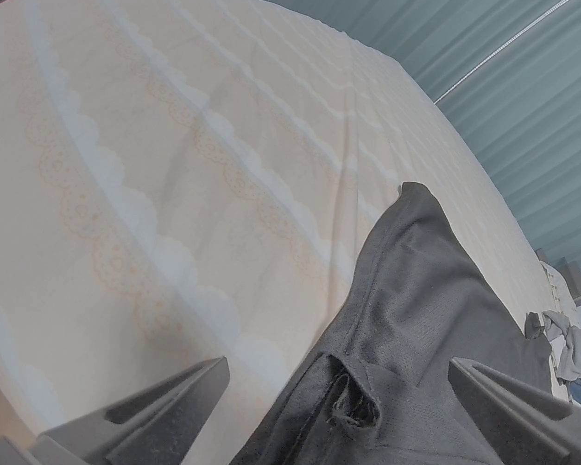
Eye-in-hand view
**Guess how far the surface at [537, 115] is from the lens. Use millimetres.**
Roughly 862 mm from the viewpoint.

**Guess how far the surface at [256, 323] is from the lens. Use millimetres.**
Roughly 105 mm from the viewpoint.

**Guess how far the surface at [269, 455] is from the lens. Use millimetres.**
Roughly 70 mm from the viewpoint.

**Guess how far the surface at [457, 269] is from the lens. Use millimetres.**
Roughly 210 mm from the viewpoint.

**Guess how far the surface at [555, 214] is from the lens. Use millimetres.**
Roughly 1014 mm from the viewpoint.

